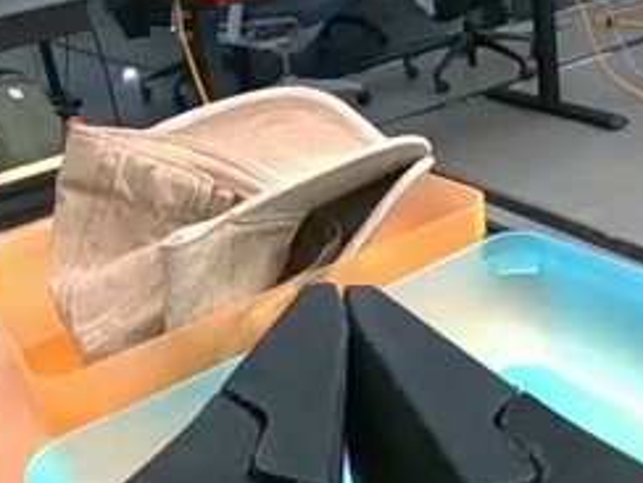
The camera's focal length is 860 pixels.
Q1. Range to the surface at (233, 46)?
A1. about 10.6 ft

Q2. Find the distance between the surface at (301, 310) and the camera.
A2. about 0.3 ft

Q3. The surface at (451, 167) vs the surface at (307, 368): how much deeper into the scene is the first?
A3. about 10.8 ft

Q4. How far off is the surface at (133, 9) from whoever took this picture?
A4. about 12.0 ft

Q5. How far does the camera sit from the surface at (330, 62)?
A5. about 12.7 ft

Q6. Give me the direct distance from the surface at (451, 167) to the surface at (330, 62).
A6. about 2.8 ft

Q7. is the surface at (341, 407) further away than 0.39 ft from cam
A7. no

